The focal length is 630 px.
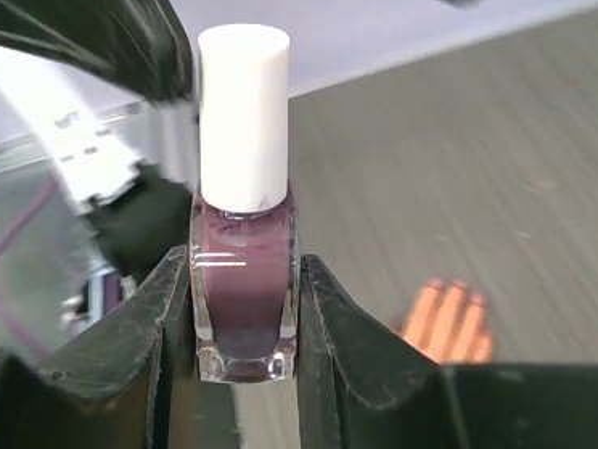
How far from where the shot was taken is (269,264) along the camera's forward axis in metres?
0.110

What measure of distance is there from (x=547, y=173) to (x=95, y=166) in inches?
16.68

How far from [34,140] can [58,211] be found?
14.5cm

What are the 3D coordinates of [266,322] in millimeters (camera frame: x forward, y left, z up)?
(114, 6, -17)

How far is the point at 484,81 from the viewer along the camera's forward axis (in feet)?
2.372

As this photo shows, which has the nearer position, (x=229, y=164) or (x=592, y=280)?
(x=229, y=164)

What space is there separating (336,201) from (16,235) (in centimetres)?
37.1

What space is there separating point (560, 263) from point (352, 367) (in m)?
0.524

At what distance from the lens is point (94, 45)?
0.107 metres

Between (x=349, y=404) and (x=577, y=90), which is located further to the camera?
(x=577, y=90)

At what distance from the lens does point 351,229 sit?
0.623 metres

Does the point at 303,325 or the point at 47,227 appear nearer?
the point at 303,325

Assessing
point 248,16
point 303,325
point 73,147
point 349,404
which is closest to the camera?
point 349,404

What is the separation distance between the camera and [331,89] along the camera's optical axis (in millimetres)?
767

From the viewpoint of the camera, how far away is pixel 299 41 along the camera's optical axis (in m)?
0.797

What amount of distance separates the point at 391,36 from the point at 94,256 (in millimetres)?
469

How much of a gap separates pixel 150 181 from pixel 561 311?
0.352 meters

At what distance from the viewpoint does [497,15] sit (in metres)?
0.839

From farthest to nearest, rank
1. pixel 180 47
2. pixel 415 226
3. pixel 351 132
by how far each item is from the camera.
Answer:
pixel 351 132 > pixel 415 226 > pixel 180 47

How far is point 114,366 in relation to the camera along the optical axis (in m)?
0.078

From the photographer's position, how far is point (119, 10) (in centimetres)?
9.7

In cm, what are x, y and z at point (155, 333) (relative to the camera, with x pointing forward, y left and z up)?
(9.1, 2.1, -1.6)

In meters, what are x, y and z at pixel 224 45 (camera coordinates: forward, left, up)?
(0.098, 0.012, 0.028)
